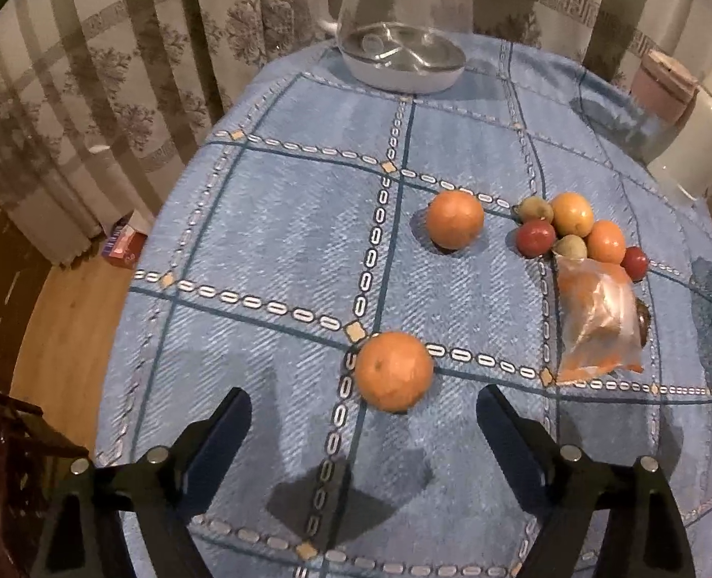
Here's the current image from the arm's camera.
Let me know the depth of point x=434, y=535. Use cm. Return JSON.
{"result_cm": 13}
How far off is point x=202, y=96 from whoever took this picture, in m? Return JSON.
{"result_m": 0.47}
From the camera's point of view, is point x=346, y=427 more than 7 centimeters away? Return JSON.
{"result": true}
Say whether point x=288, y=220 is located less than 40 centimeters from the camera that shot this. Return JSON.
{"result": true}
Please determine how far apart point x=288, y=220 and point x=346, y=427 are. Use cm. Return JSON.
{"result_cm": 13}
